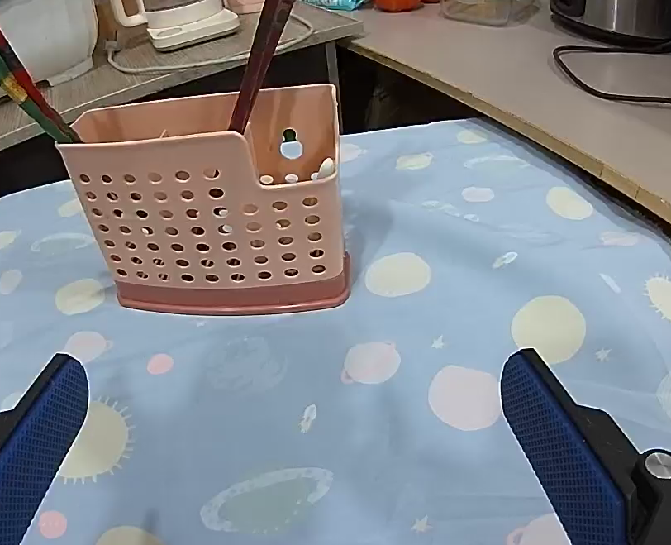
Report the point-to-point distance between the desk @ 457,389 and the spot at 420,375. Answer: 2.6 cm
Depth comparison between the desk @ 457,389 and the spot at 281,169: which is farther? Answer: the spot at 281,169
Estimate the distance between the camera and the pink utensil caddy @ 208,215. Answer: 32.2 cm
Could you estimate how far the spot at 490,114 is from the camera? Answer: 53.7 cm
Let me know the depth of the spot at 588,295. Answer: 34.1 cm
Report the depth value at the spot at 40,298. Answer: 39.6 cm
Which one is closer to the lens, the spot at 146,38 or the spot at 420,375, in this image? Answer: the spot at 420,375
